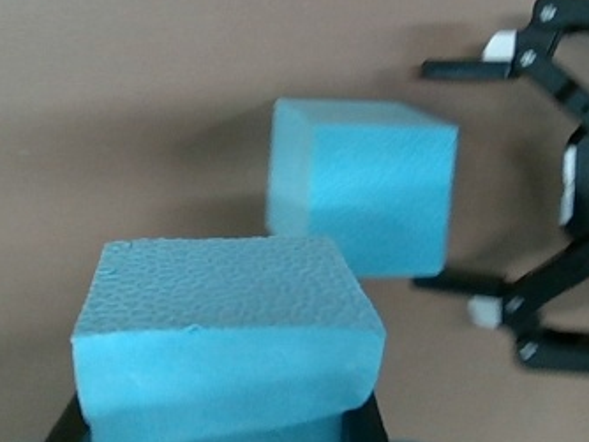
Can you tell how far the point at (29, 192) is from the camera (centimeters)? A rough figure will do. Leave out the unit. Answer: 28
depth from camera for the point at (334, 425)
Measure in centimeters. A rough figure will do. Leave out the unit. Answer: 14
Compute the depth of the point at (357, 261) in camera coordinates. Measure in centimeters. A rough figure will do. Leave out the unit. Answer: 25
